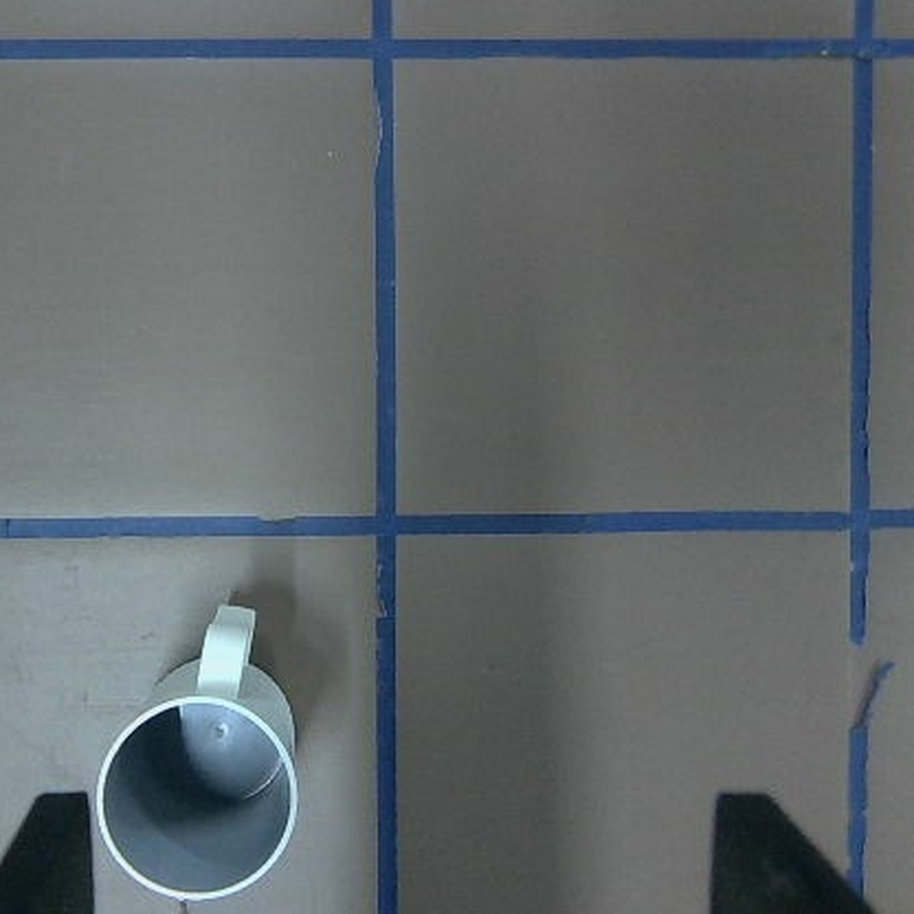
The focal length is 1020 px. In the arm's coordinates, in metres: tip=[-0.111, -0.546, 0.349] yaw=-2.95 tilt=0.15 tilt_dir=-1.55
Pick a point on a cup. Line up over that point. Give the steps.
Cup: at (201, 789)
Spot straight below the gripper: (330, 588)
Gap right in the image ≈ -0.066 m
Gap up in the image ≈ -0.098 m
Image right, in the arm's axes = (cos(yaw), sin(yaw)) = (cos(-2.95), sin(-2.95)) = (-0.982, -0.190)
Image up, in the arm's axes = (-sin(yaw), cos(yaw)) = (0.190, -0.982)
Move = gap right * image right + gap up * image up = -0.066 * (-0.982, -0.190) + (-0.098) * (0.190, -0.982) = (0.046, 0.109) m
Goal = tip + move = (-0.111, -0.546) + (0.046, 0.109) = (-0.065, -0.437) m
Length of the move = sqrt(0.046^2 + 0.109^2) = 0.118 m
Lined up already (within 0.02 m)? 0.118 >= 0.02, so no
